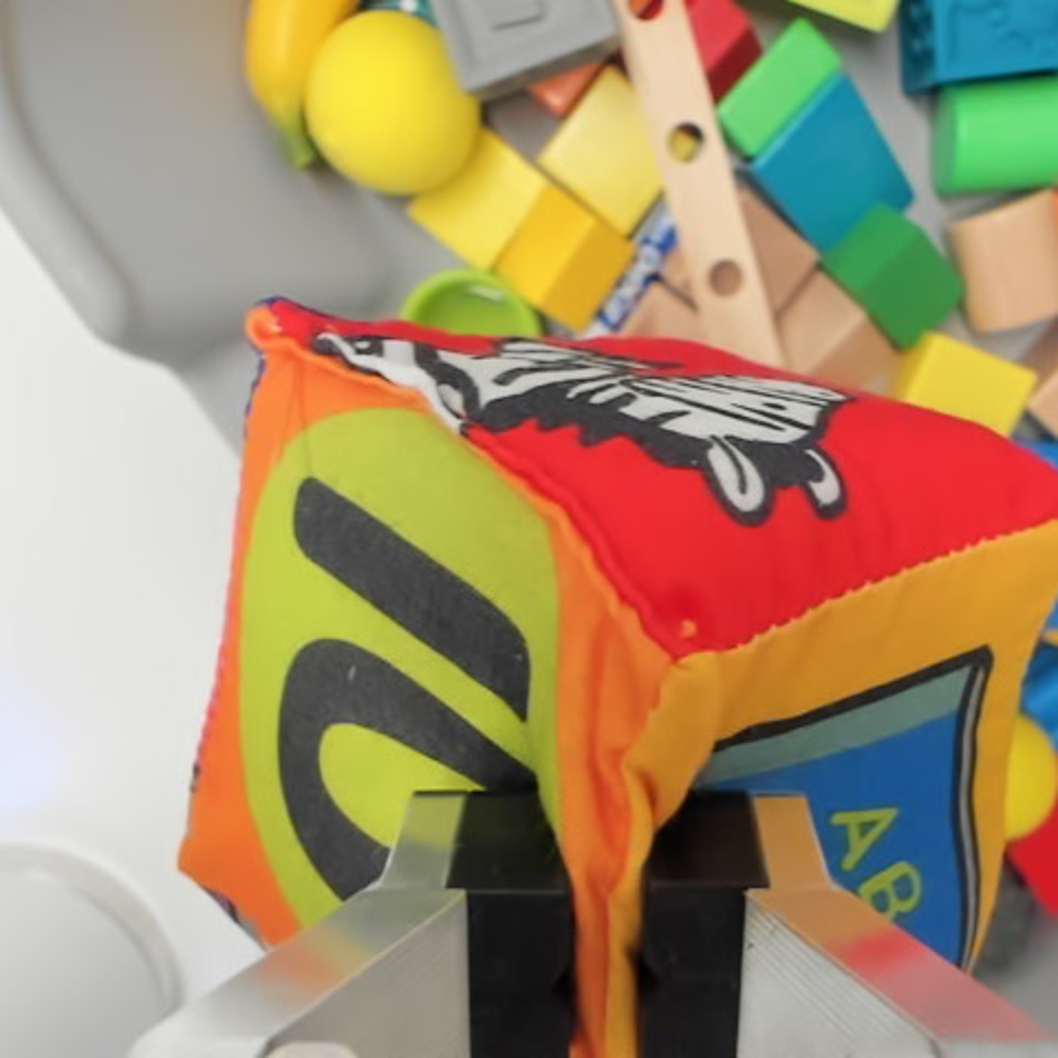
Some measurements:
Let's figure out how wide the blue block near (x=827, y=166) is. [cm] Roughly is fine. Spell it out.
five centimetres
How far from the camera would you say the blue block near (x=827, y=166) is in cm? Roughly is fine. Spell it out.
forty-two centimetres
